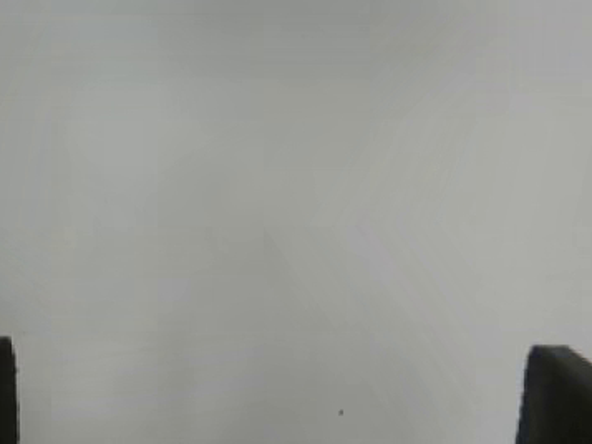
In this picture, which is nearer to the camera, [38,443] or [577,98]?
[38,443]

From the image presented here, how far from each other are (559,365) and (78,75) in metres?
0.320

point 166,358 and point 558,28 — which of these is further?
point 558,28

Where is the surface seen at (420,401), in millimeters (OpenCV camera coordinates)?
(47, 69, 332)

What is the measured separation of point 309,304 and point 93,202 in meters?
0.103

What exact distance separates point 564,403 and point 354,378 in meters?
0.231

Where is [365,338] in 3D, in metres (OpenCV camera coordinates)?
(0.028, 0.046, 0.342)

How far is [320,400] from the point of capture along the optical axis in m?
0.332

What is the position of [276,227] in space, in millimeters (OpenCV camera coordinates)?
(-8, 2, 361)

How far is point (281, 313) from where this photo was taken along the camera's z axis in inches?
13.61

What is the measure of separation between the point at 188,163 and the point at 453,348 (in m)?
0.137

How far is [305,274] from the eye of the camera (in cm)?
35.3

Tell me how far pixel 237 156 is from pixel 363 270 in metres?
0.076

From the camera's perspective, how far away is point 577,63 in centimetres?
39.4

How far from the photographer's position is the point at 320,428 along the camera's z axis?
12.89 inches

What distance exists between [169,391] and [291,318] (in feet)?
0.182

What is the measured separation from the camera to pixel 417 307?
0.347 meters

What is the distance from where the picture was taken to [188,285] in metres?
0.350

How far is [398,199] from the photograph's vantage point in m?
0.367

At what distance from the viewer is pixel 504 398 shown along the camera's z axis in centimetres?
33.3
